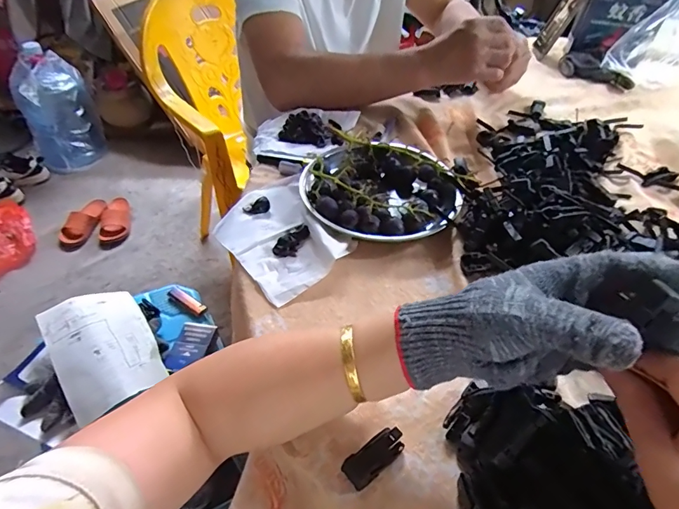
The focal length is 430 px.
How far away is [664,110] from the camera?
0.726 meters

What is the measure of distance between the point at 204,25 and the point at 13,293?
3.695 feet

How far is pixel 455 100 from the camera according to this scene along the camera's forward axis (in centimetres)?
74.1

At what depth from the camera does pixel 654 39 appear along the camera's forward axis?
32.02 inches

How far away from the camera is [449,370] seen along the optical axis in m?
0.278

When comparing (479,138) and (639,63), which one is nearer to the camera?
(479,138)

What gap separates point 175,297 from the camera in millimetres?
761

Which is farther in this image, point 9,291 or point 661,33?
point 9,291

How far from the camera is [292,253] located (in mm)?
460

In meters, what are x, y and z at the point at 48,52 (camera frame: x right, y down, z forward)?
(-1.270, -0.884, 1.877)

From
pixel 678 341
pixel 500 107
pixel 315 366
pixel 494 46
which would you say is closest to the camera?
pixel 678 341

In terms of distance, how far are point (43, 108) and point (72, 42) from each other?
551mm

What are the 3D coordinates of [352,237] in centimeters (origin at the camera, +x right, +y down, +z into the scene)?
(1.5, -1.9, 46.8)

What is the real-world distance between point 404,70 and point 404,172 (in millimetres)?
237

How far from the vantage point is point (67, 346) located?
2.077 ft

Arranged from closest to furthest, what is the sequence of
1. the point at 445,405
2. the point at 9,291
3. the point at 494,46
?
the point at 445,405 < the point at 494,46 < the point at 9,291

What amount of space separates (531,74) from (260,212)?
646mm

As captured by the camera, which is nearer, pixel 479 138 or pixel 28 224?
pixel 479 138

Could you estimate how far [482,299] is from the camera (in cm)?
26.0

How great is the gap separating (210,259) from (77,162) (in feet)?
3.332

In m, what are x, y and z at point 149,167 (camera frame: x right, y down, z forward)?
(-0.928, -0.427, 2.100)

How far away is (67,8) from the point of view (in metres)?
2.248

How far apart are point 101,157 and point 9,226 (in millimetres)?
600
